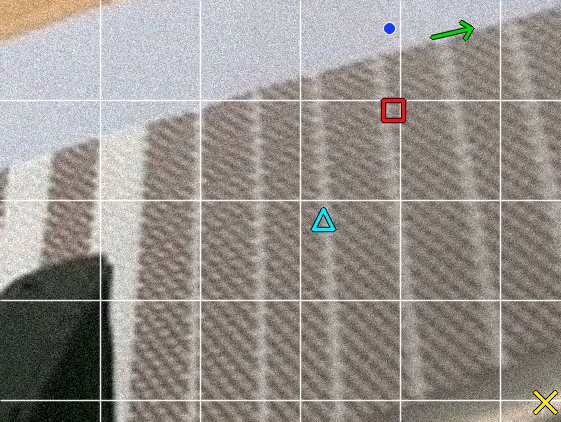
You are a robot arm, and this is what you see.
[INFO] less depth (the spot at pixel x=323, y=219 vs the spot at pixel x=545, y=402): The spot at pixel x=545, y=402
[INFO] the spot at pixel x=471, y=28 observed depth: 7.3 inches
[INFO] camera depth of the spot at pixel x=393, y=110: 7.1 inches
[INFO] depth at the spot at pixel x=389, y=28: 7.6 inches
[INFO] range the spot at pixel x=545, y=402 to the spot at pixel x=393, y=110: 2.7 inches
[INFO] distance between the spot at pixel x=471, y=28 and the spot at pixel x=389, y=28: 0.7 inches
